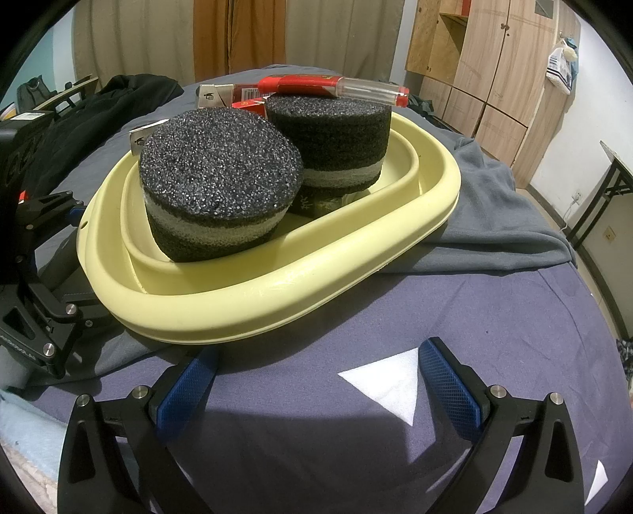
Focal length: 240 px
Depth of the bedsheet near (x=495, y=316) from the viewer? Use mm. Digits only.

115

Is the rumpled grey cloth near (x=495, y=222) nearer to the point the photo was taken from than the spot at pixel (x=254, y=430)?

No.

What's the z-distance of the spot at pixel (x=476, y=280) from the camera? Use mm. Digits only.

132

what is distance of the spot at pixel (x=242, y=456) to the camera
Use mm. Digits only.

73

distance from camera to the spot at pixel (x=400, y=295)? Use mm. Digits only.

123

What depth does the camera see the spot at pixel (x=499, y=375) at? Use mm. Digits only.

92

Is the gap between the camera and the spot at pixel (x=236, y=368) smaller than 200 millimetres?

Yes.

